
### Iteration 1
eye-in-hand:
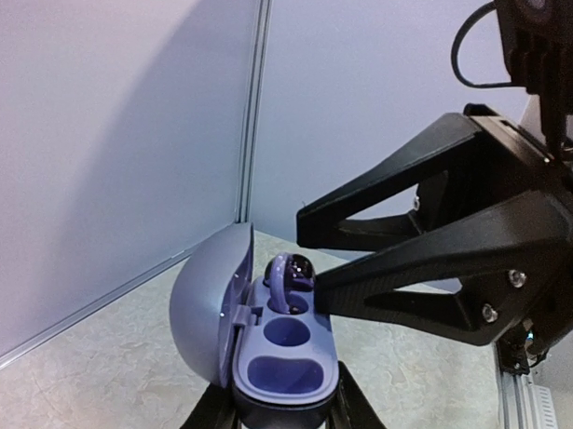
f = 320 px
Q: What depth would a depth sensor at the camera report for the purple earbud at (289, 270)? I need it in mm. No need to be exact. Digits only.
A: 102
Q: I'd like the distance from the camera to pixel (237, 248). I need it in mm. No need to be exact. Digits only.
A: 88
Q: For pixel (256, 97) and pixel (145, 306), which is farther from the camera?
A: pixel (256, 97)

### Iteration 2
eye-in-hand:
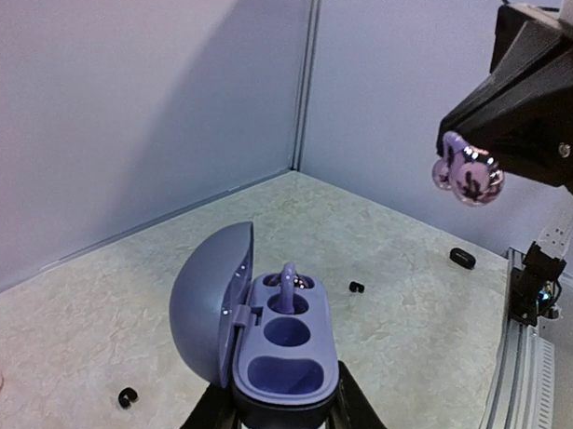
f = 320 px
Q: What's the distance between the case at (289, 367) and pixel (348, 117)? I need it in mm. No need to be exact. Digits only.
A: 921
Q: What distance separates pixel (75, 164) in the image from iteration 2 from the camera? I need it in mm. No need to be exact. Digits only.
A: 492

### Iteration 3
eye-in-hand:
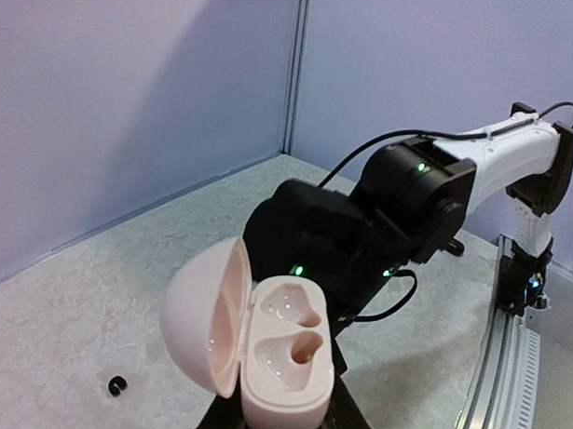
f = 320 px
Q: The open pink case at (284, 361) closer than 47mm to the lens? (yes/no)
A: No.
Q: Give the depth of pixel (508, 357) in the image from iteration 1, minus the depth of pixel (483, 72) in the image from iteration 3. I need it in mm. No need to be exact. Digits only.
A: -151
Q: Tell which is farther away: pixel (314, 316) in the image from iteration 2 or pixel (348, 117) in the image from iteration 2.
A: pixel (348, 117) in the image from iteration 2

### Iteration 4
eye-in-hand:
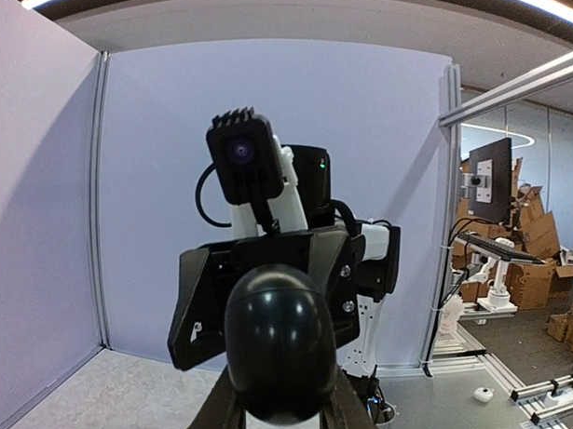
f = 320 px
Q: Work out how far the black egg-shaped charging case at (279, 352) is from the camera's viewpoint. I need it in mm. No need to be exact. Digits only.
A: 56
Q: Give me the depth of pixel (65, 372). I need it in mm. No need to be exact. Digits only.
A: 663

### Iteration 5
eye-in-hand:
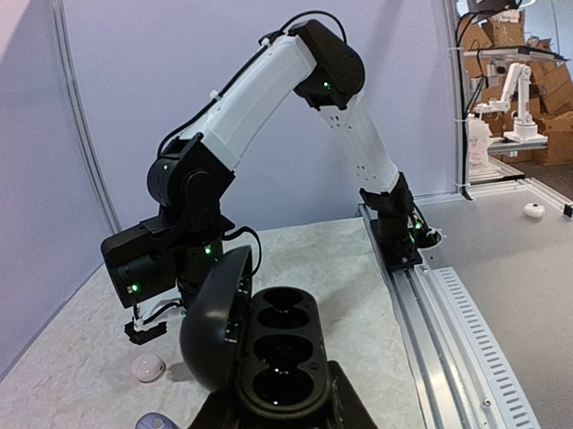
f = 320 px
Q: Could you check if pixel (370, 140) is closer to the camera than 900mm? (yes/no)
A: Yes.
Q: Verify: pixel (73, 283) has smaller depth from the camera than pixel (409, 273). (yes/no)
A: No.
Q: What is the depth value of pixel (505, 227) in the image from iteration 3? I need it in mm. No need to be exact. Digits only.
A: 734
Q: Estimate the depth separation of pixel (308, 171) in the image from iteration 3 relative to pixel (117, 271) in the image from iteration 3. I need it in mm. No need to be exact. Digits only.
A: 424
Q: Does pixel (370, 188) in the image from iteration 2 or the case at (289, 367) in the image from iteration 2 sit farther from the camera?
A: pixel (370, 188) in the image from iteration 2
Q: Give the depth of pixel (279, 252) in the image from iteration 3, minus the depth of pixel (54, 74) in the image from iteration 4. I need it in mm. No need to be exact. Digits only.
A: -422
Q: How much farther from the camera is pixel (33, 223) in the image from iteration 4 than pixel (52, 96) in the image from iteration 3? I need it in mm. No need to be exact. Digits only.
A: 183
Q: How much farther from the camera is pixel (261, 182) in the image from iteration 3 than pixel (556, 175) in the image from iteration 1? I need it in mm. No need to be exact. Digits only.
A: 753
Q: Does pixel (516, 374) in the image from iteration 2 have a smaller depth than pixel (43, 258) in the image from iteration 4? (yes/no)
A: Yes.
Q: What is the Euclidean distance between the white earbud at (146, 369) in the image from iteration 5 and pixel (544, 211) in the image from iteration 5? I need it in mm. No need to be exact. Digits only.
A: 852
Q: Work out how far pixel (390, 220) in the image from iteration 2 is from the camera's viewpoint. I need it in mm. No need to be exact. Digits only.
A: 797
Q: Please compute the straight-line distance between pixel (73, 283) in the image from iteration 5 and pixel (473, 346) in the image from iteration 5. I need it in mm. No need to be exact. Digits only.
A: 878
